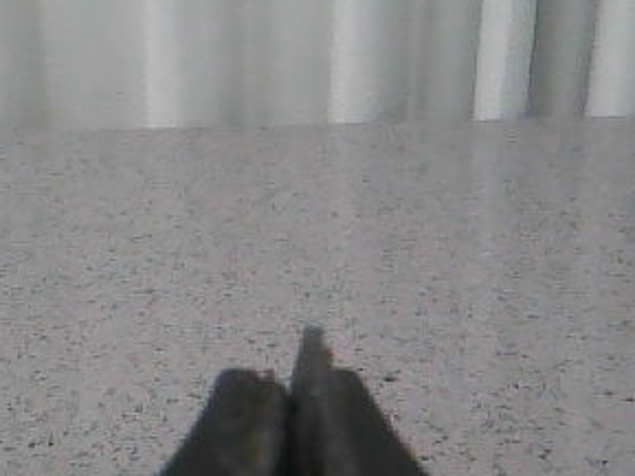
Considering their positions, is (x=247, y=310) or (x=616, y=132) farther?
(x=616, y=132)

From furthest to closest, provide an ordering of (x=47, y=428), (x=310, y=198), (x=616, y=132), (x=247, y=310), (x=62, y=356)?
(x=616, y=132) → (x=310, y=198) → (x=247, y=310) → (x=62, y=356) → (x=47, y=428)

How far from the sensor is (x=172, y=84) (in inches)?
29.78

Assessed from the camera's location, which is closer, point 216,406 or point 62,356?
point 216,406

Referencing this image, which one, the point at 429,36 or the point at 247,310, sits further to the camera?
the point at 429,36

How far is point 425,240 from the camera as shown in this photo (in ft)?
1.950

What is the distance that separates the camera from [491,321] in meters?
0.510

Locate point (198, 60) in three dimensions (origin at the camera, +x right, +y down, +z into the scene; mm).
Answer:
(-84, -126, 759)

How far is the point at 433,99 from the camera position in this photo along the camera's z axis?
0.801 m

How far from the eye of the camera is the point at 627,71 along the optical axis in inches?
31.25

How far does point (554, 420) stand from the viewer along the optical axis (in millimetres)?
437

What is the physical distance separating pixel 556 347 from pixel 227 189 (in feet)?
0.815

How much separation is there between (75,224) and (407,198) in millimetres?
197

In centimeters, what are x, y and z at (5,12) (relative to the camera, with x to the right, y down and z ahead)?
(-21.4, -15.6, 73.3)

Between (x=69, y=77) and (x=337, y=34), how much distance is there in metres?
0.193

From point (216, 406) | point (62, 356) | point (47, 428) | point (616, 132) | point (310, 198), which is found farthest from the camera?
point (616, 132)

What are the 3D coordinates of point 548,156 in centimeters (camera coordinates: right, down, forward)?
(15.3, -5.4, 71.6)

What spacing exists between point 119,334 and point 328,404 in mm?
398

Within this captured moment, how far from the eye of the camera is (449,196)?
0.654 meters

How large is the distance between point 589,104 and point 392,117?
14.9 centimetres

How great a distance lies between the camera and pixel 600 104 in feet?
2.642

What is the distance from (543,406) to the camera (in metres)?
0.445

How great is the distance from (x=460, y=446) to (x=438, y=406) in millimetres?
28
